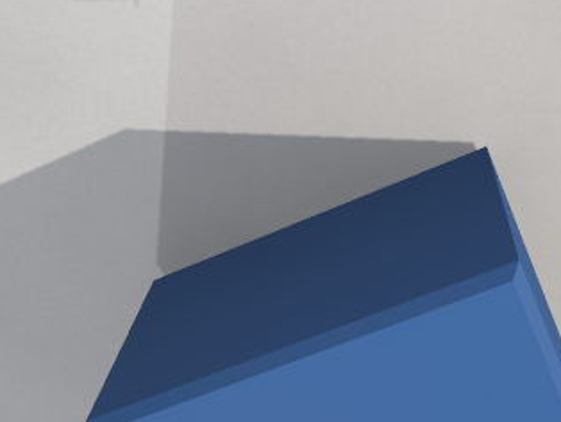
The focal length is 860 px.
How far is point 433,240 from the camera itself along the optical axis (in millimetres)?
105

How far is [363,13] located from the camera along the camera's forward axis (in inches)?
4.71

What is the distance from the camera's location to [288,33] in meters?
0.122

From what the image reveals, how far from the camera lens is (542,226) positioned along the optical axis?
0.129 meters

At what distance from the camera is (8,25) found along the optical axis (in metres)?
0.126

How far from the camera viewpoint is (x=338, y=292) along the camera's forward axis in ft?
0.344

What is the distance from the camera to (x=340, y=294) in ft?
0.342

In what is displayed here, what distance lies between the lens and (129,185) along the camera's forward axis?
0.134 meters
